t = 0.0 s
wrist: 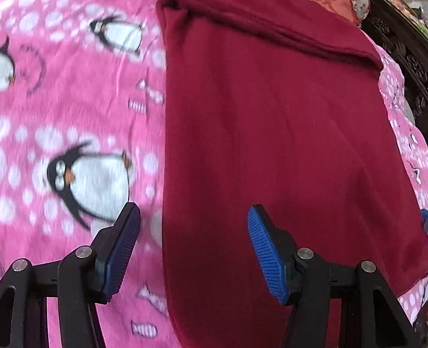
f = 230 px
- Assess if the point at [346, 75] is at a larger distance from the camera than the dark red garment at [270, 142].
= yes
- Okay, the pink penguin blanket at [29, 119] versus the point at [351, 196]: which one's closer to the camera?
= pink penguin blanket at [29, 119]
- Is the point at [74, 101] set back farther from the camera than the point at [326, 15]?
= no
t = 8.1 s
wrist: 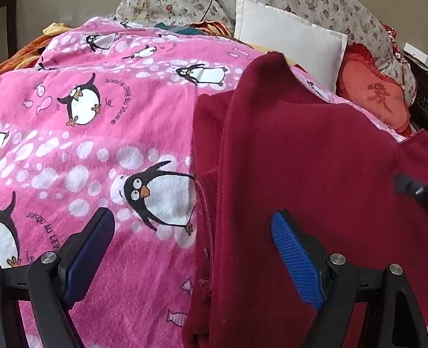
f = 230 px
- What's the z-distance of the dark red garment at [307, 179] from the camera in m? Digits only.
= 0.135
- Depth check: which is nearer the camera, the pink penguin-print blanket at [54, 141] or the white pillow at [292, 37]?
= pink penguin-print blanket
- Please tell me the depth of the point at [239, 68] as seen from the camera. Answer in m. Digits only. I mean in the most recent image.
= 0.230
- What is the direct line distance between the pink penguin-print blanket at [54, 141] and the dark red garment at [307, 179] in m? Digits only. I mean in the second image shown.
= 0.186
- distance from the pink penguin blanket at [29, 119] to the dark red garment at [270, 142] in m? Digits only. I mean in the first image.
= 0.169
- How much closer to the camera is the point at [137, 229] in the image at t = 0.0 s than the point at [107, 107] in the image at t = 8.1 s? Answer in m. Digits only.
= 0.053
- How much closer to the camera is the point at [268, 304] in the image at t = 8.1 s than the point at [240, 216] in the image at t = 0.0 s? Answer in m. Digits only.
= 0.032
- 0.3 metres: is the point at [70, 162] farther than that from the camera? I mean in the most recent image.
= no
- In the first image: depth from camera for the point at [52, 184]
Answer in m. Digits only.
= 0.104
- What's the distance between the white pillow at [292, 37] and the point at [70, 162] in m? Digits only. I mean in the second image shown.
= 0.686
